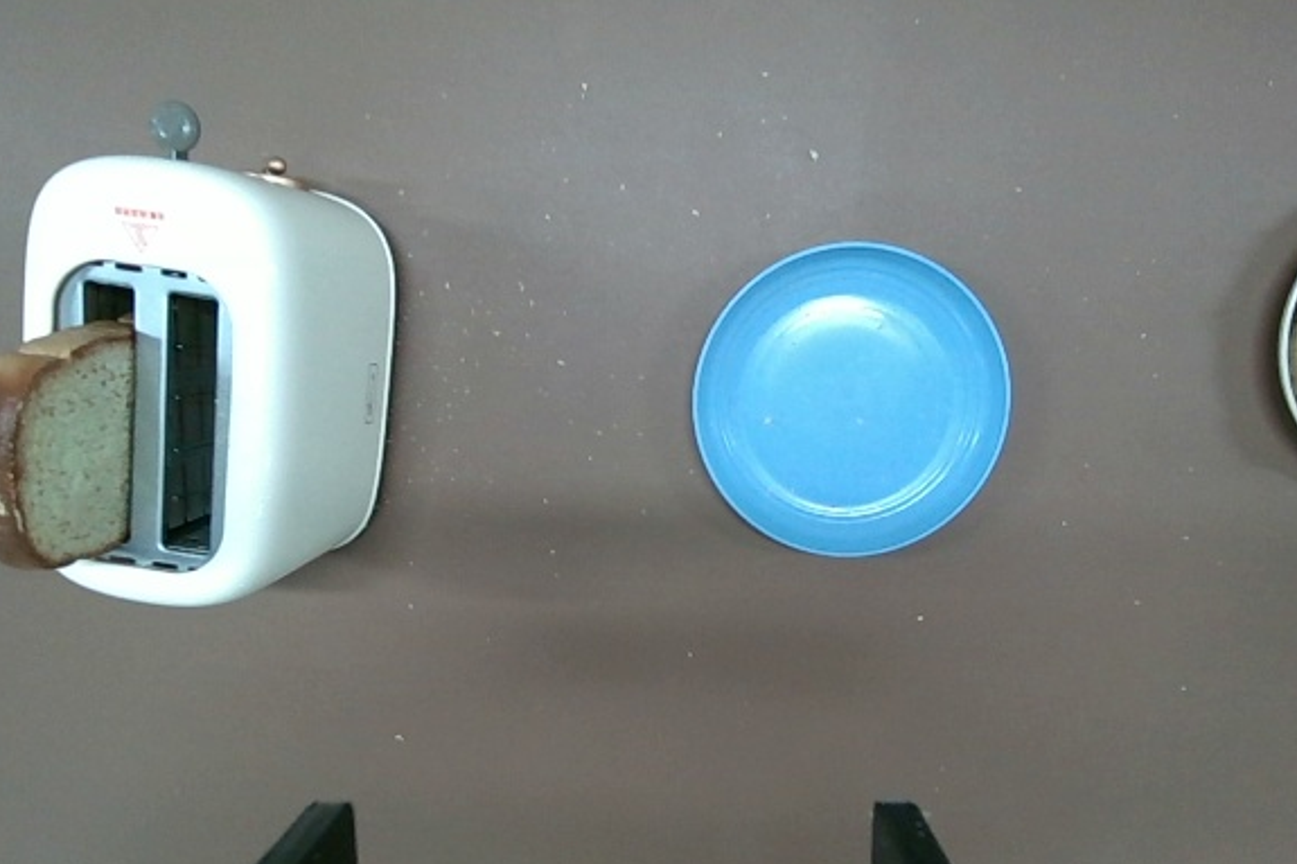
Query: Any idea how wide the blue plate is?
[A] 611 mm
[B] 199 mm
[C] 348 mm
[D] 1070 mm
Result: [B] 199 mm
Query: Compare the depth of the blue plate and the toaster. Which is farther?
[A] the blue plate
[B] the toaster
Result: [A] the blue plate
